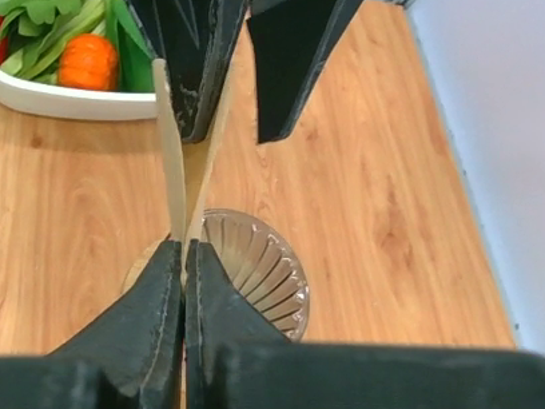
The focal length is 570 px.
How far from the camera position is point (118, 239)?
1.834ft

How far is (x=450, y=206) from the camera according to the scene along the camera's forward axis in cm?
82.6

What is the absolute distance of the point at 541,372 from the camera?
0.123ft

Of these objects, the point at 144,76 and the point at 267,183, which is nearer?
the point at 144,76

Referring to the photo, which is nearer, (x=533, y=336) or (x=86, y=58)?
(x=86, y=58)

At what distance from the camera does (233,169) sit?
66.9 cm

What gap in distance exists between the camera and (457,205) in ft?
2.737

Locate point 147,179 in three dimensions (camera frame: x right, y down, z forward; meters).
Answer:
(-0.135, -0.027, 0.605)

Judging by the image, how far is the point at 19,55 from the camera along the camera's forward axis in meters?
0.546

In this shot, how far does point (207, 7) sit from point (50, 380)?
174 millimetres

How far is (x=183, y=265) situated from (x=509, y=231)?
770 millimetres

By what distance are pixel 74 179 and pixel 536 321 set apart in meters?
0.593

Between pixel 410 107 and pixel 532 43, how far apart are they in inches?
6.77

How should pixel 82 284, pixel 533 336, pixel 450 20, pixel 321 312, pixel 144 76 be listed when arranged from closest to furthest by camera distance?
pixel 82 284, pixel 144 76, pixel 321 312, pixel 533 336, pixel 450 20

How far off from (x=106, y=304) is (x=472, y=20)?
0.694 metres

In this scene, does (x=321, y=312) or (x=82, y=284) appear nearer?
(x=82, y=284)

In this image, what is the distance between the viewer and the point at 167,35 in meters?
0.207

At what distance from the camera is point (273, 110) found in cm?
25.0

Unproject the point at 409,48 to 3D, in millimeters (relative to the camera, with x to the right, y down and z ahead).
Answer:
(213, -248, 947)

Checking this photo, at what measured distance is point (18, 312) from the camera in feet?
1.576

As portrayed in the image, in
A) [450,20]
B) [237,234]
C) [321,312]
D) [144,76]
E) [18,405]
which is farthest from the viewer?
[450,20]

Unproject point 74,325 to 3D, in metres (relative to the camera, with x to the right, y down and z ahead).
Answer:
(-0.179, 0.110, 0.501)

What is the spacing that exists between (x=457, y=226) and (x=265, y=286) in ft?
1.554
